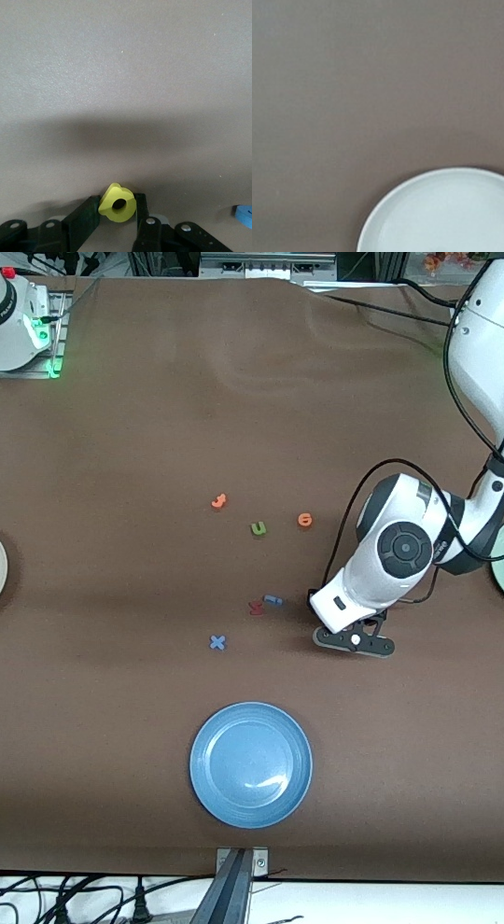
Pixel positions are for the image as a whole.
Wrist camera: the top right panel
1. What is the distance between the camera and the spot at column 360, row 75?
46.0 cm.
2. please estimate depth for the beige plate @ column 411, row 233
47.8 cm.
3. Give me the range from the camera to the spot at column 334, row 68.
46.3 cm.
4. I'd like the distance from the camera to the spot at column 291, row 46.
46.5 cm.
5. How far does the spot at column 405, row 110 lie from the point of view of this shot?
45.9 cm.
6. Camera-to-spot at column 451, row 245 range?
47.4 cm.
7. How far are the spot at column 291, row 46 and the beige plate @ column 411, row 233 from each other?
20.5 cm.
